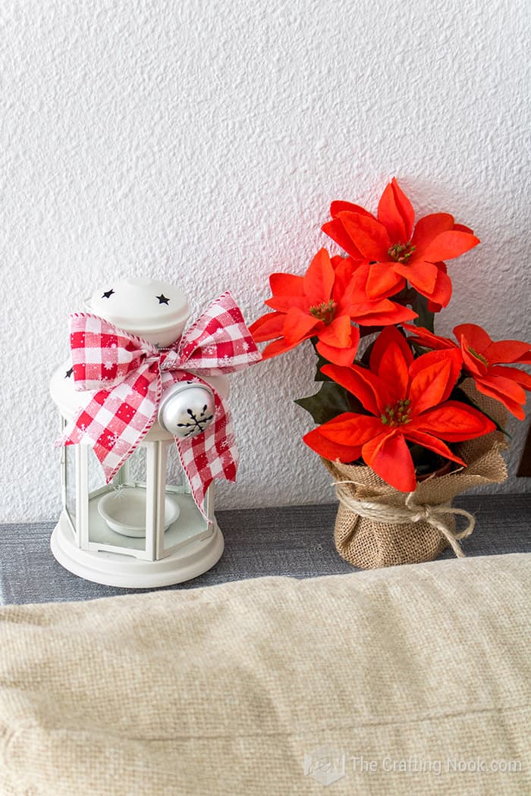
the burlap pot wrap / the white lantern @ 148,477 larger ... The white lantern.
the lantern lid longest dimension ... 3 inches.
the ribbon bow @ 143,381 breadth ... 5 inches.
